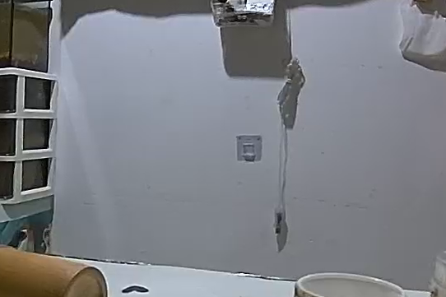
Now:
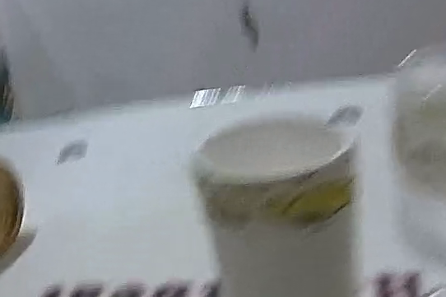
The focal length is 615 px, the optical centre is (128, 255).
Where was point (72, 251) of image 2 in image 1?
out of view
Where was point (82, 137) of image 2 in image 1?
[142, 281]
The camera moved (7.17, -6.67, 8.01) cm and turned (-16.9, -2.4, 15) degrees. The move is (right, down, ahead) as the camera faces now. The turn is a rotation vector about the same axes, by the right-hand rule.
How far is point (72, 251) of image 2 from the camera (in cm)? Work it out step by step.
Same point in image 1: out of view, so can't triangulate
Depth by eye: about 41.2 cm
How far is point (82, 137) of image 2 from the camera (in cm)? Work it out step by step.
Same point in image 1: (142, 281)
Lens distortion: small
Corrected for the turn = (142, 281) rotated by (16.9, 2.4, -15) degrees = (151, 90)
Shift in x = 151 - 82 = 69 px
Pixels from centre = 151 - 128 = 23 px
Depth = (focal length * move right - pixels from centre * move ahead) / shift = (615 * 7.17 - 23 * 8.01) / 69 = (4409.55 - 184.23) / 69 = 4225.32 / 69 = 61.2 cm
